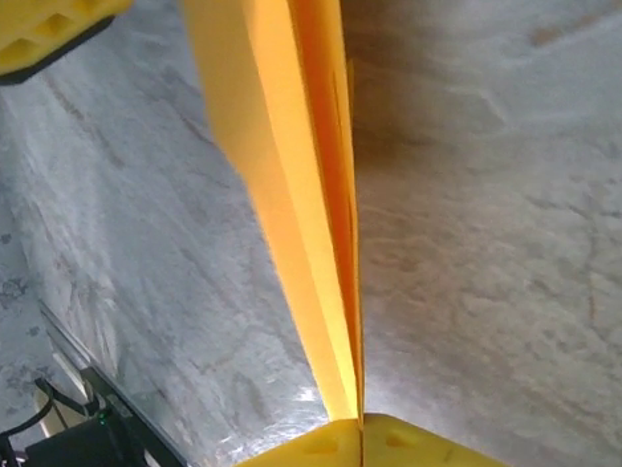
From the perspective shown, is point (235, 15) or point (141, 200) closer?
point (235, 15)

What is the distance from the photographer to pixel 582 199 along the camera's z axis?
77mm

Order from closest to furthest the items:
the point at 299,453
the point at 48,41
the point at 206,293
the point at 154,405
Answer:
the point at 299,453
the point at 48,41
the point at 206,293
the point at 154,405

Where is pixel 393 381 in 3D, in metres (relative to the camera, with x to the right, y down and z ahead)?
(0.020, 0.037, 0.127)

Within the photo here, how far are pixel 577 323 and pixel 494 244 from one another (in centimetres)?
2.0

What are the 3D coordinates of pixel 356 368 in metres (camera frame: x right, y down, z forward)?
(0.008, 0.024, 0.092)

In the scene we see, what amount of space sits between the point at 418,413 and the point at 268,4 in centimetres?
10.2

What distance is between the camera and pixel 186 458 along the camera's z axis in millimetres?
307

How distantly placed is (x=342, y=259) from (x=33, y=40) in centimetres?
9.4

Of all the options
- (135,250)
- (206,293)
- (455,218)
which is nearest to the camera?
(455,218)

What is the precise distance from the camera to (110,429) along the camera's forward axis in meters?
0.383

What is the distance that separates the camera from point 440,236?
0.102 meters

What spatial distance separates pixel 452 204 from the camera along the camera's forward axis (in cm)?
9.8

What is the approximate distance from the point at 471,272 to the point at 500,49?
0.133 feet

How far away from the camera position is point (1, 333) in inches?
24.71

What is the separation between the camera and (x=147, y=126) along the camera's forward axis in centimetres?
21.4

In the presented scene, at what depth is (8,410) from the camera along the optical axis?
0.643 m

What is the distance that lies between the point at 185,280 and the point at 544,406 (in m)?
0.166

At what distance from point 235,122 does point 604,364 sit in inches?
4.47

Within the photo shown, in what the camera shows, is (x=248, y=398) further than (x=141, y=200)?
No

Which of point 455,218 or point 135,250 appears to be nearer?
point 455,218

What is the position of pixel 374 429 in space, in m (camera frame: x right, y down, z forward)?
(0.010, 0.032, 0.083)

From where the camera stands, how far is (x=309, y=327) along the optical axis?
0.477 feet
